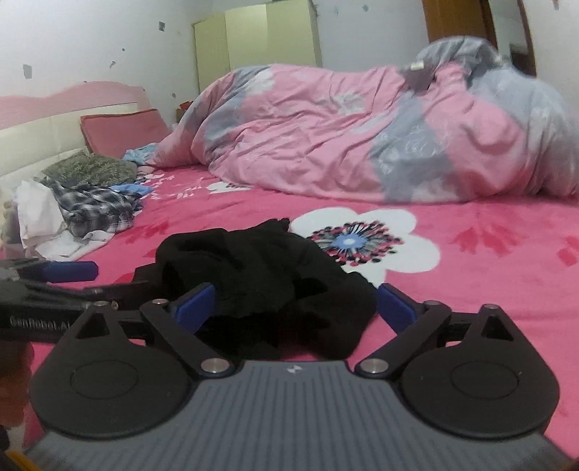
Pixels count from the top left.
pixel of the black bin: No black bin in this image
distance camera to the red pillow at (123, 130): 1172 mm
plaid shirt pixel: (98, 207)
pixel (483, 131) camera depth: 391 mm
